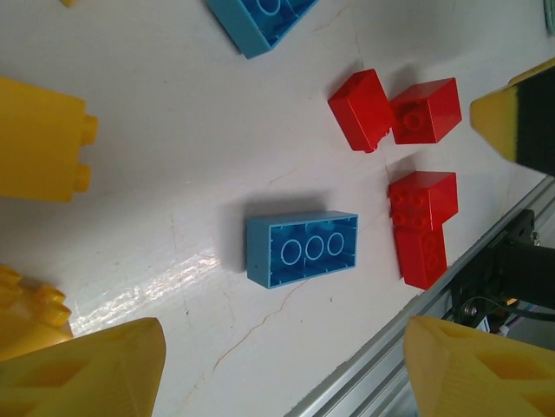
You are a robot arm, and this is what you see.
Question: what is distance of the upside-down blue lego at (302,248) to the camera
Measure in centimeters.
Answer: 17.8 centimeters

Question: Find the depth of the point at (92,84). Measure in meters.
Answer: 0.129 meters

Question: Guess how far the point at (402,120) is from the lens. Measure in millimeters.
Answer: 236 millimeters

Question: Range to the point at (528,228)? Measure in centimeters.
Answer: 43.4 centimeters

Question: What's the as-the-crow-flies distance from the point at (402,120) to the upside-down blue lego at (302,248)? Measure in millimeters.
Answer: 125 millimeters

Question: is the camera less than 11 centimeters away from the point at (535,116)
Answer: No

